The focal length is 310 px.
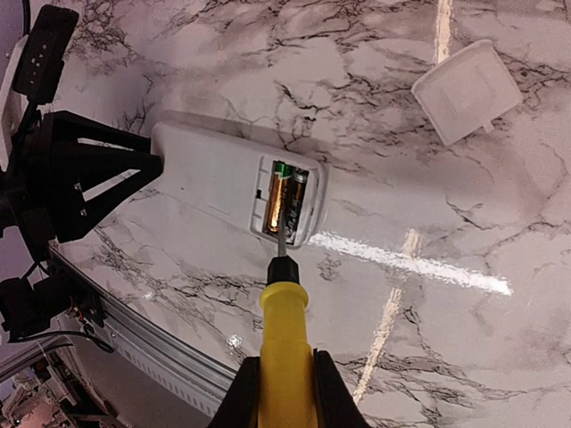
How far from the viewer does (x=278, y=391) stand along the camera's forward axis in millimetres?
74

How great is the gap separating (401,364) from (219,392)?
0.206 meters

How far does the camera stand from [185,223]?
0.240 metres

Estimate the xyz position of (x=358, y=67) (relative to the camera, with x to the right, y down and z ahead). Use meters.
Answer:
(0.041, -0.075, 0.144)

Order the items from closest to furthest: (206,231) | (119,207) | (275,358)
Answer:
(275,358), (206,231), (119,207)

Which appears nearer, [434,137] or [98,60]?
[434,137]

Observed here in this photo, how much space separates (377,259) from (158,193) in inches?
7.11

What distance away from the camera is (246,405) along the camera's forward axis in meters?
0.064

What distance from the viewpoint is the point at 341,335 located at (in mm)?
198

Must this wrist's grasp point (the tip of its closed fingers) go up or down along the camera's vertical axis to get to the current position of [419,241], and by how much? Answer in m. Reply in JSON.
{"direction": "up", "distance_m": 0.035}

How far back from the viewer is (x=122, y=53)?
0.224 m

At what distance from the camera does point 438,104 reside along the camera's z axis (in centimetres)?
12.9

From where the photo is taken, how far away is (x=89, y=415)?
2169 mm

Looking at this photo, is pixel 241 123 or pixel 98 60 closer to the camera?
pixel 241 123

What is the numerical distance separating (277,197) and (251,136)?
4.5 cm

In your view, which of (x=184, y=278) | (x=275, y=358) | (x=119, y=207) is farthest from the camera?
(x=119, y=207)

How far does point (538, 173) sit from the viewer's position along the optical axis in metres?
0.114

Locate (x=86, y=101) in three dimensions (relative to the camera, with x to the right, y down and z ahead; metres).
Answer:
(-0.203, -0.117, 0.269)

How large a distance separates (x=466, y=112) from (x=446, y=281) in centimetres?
9.2

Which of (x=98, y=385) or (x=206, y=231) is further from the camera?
(x=98, y=385)

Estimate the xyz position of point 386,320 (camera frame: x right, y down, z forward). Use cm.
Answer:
(6.8, 6.9, 17.8)

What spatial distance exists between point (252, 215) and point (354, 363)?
5.11 inches

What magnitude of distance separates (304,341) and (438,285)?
0.105 meters

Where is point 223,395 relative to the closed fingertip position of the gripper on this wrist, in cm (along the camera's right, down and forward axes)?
(-6.3, 15.2, 20.2)

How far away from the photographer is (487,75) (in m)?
0.112

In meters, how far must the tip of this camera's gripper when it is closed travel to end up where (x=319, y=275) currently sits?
0.102

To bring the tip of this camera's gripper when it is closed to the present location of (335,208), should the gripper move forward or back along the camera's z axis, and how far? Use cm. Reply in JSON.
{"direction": "forward", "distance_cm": 8.1}
